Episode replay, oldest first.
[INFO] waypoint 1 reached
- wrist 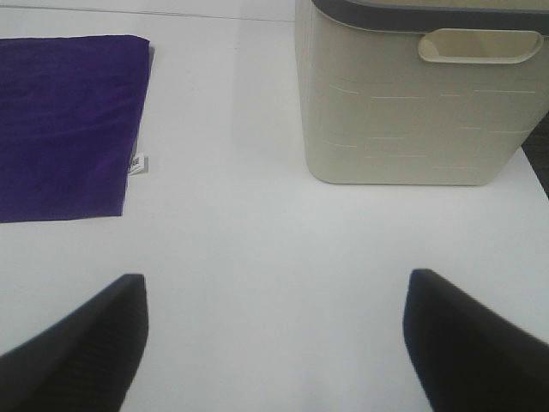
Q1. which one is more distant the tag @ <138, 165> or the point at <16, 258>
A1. the tag @ <138, 165>

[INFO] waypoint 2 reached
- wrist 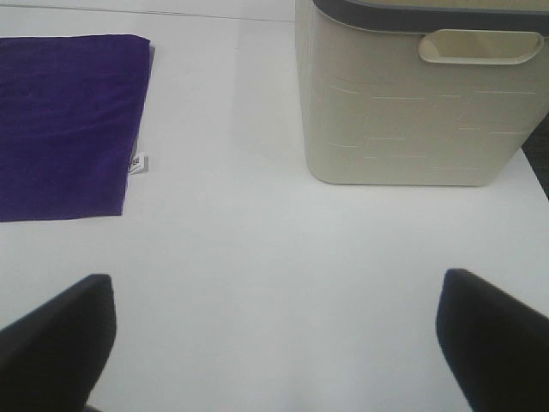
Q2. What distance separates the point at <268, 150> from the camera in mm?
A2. roughly 493mm

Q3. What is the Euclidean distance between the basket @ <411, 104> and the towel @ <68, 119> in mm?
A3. roughly 385mm

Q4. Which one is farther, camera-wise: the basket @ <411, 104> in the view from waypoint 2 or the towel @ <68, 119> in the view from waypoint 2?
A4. the towel

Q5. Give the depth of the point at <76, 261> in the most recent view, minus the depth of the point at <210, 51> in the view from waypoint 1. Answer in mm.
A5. -218mm

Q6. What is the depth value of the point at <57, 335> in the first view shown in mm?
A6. roughly 85mm

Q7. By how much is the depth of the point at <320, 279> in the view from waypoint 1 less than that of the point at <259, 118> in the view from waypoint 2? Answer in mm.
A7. 136mm

